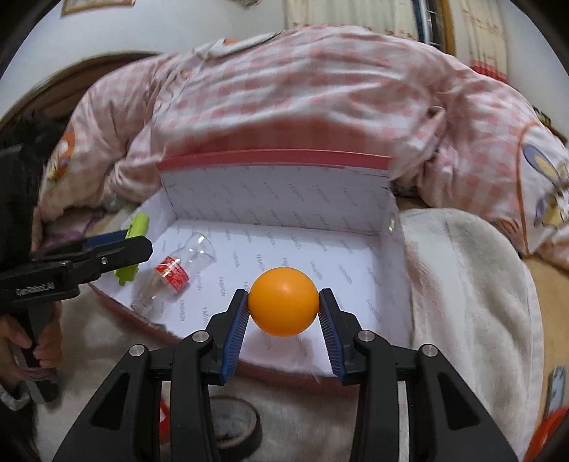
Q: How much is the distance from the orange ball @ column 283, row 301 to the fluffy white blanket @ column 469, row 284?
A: 19.0 cm
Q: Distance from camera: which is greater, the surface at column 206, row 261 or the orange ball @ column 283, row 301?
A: the surface at column 206, row 261
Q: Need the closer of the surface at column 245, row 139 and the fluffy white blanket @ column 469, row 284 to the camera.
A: the fluffy white blanket @ column 469, row 284
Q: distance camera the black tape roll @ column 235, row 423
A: 10.2 cm
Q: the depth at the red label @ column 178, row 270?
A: 17.8 cm
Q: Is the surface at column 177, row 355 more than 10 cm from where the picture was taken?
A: no
